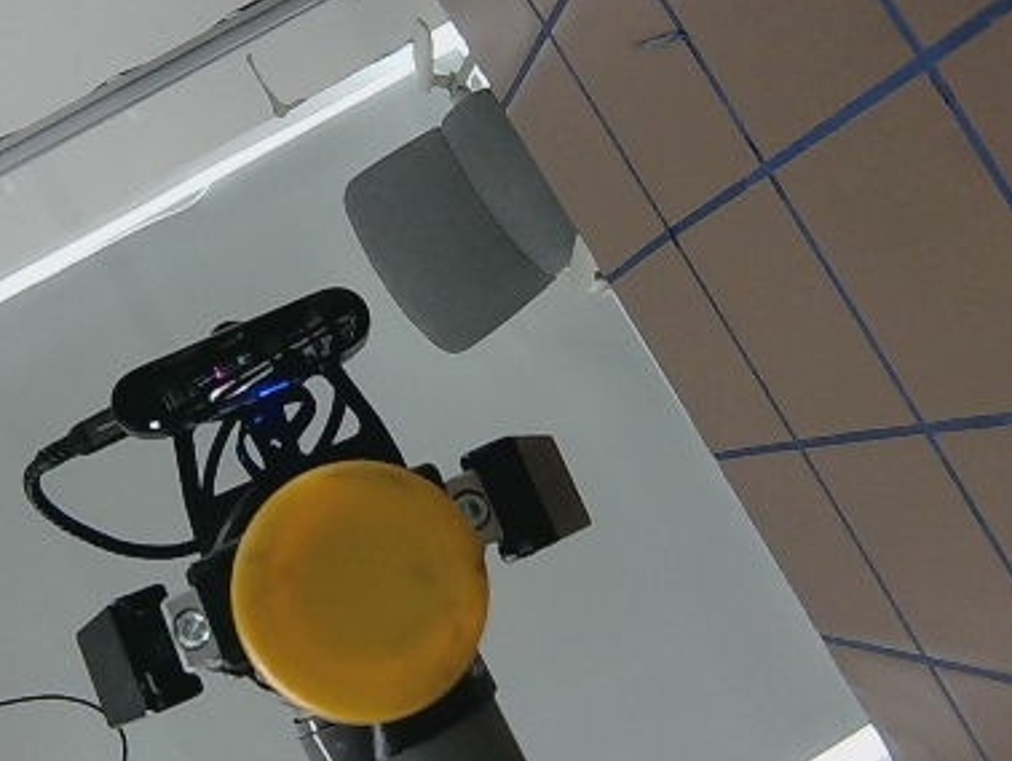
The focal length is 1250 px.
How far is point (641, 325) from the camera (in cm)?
143.3
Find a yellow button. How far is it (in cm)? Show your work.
Location: (360, 574)
Endpoints: (360, 462), (360, 722)
Apparent size = 722 − 462 = 260 px
Real size ≈ 4.0 cm
Distance from the camera = focal length × real size / apparent size = 1250 × 4.0 / 260 = 19.2 cm
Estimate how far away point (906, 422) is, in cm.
100.0
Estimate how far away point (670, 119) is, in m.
1.094
